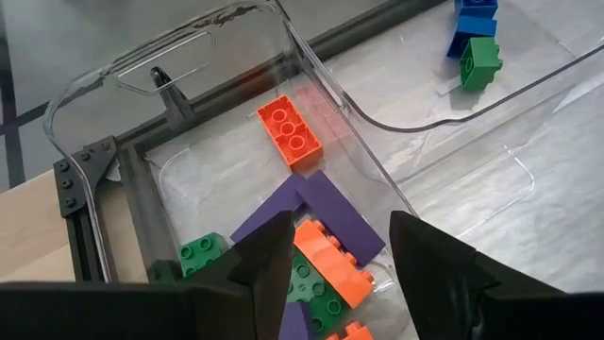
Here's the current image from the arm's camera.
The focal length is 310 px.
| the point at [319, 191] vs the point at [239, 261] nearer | the point at [239, 261] |
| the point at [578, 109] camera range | 10.4 inches |
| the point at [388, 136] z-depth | 11.0 inches |
